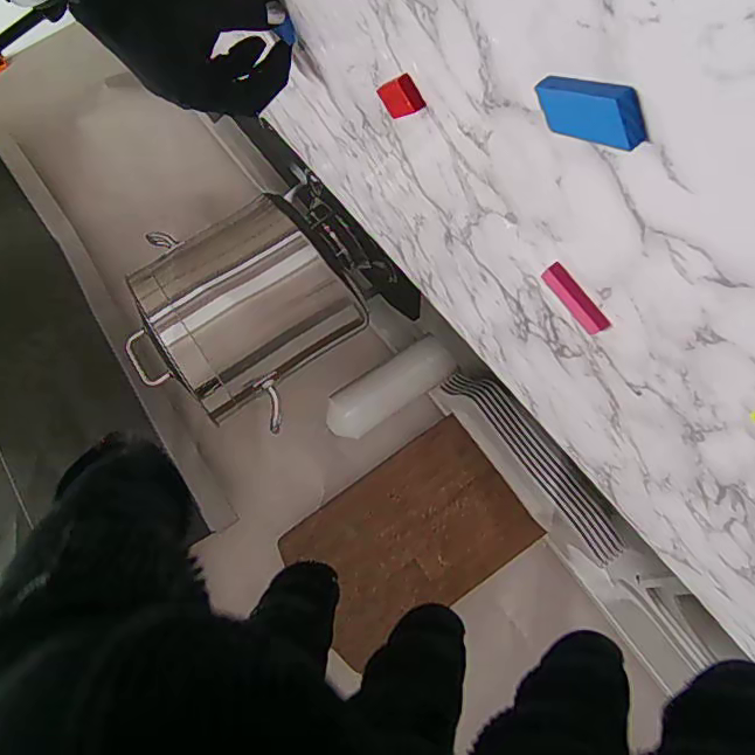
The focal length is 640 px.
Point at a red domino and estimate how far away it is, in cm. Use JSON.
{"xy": [572, 295], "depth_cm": 34.0}
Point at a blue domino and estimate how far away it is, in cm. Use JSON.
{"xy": [593, 110], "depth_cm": 21.2}
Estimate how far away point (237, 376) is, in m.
0.779
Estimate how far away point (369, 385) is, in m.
0.743
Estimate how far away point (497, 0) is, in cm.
22.9
